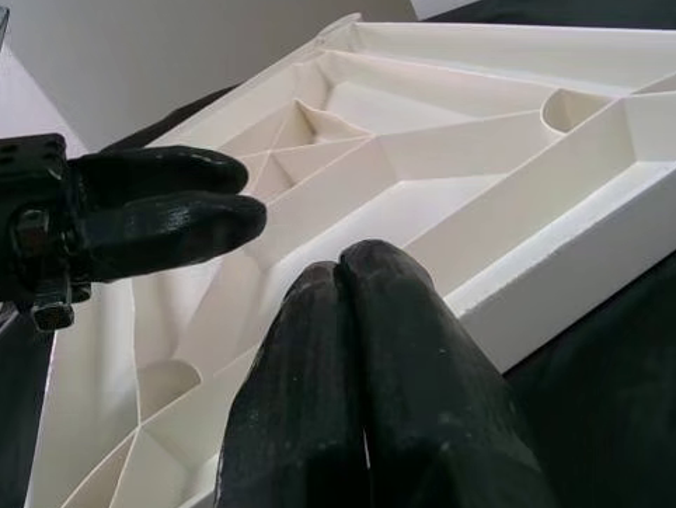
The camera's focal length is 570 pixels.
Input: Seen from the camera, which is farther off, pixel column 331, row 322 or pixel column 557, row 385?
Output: pixel column 557, row 385
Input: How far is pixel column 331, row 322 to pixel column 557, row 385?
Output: 12.3 centimeters
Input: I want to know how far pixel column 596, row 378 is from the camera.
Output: 16.9 centimeters
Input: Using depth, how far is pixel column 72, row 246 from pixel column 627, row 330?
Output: 17.8 centimeters
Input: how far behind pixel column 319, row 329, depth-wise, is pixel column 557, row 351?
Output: 11.0 centimeters
